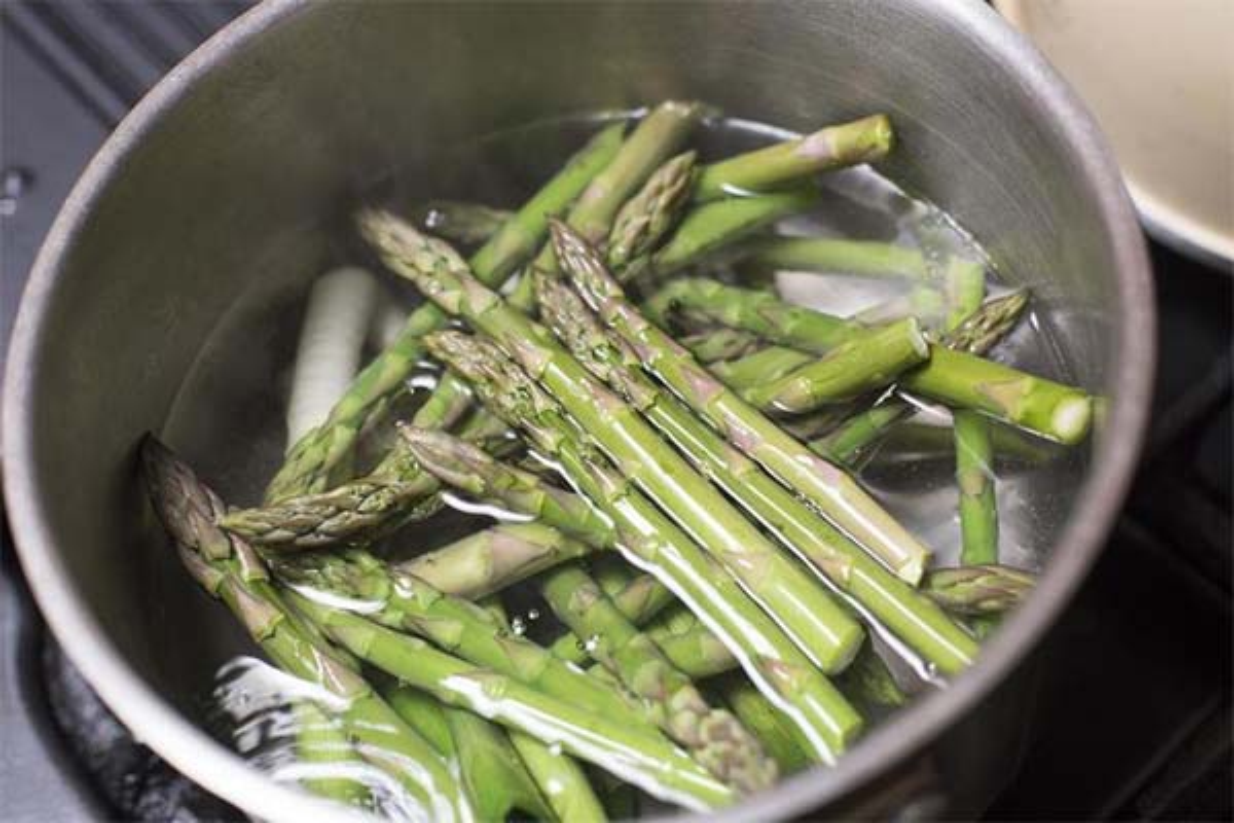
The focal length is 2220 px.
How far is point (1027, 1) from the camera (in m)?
0.456
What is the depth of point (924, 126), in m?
0.450
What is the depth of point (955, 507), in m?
0.423
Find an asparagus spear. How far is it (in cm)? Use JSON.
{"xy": [628, 443], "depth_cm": 41.2}
